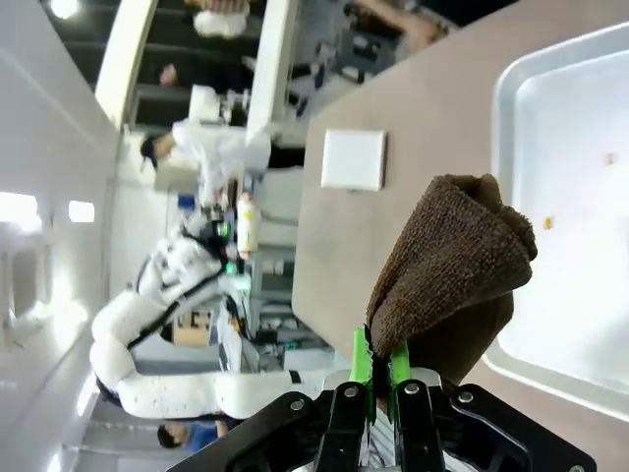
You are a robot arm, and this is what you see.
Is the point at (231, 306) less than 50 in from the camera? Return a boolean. false
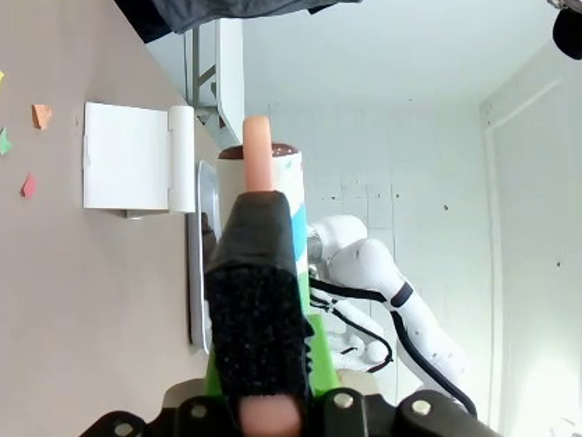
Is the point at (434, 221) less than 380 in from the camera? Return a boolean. true
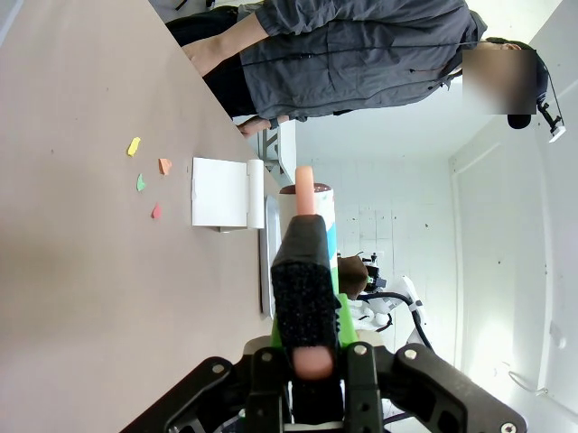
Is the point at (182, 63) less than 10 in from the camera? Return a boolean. false
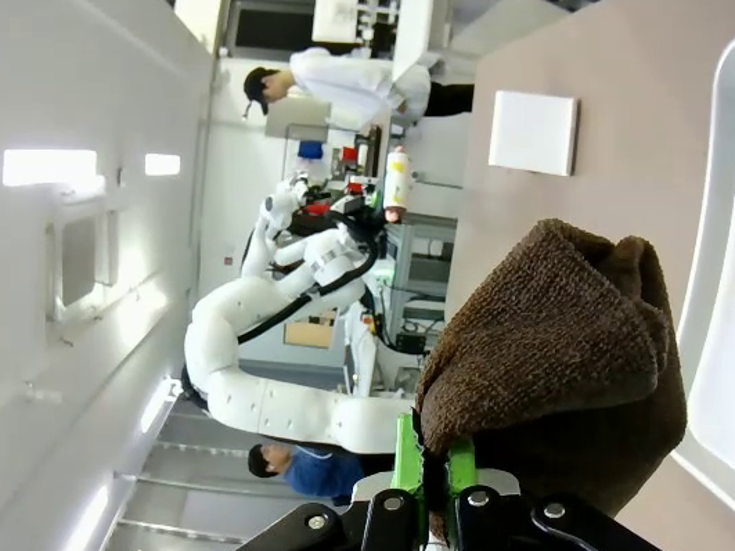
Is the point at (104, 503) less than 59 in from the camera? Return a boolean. false
